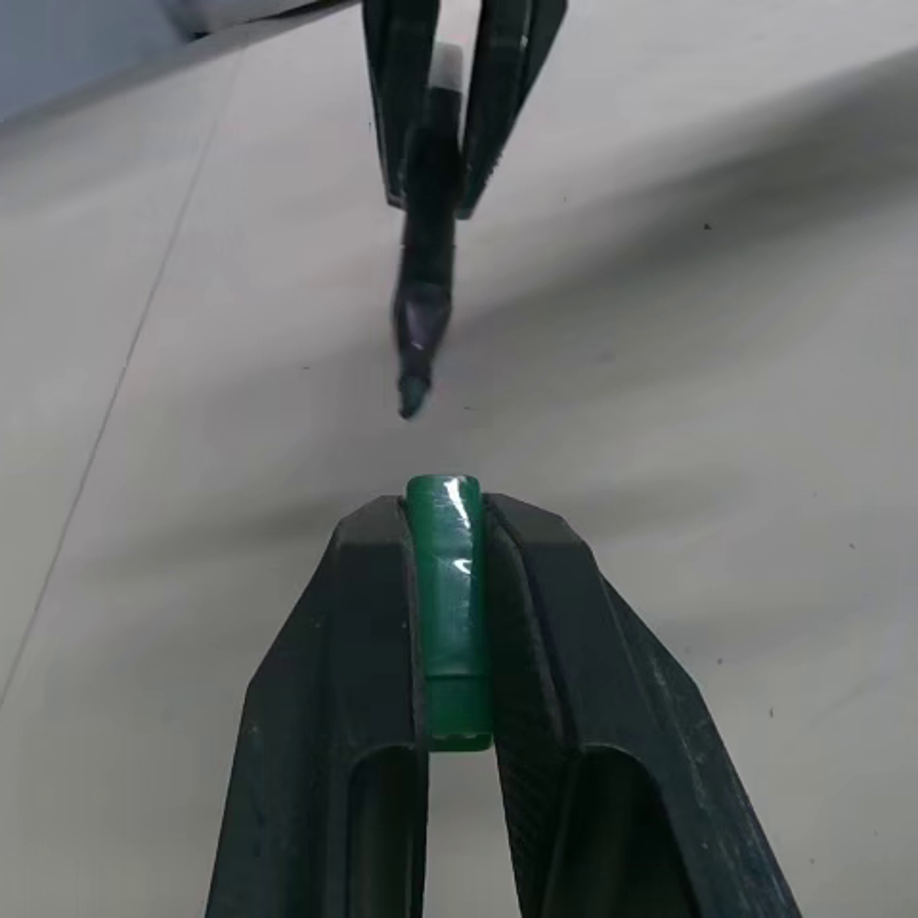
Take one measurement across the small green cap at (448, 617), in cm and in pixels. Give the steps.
True size ≈ 3.4 cm
Opposite edges: (443, 474), (454, 751)
Size in pixels = sqrt((454 - 443)^2 + (751 - 474)^2) = 277 px
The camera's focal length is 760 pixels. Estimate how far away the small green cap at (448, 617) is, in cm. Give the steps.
Distance = focal length * true size / size in pixels = 760 * 3.4 / 277 = 9.3 cm
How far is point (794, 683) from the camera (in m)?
0.161
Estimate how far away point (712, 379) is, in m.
0.220
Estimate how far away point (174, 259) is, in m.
0.411
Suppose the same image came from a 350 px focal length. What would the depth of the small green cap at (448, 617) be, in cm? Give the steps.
Distance = focal length * true size / size in pixels = 350 * 3.4 / 277 = 4.3 cm
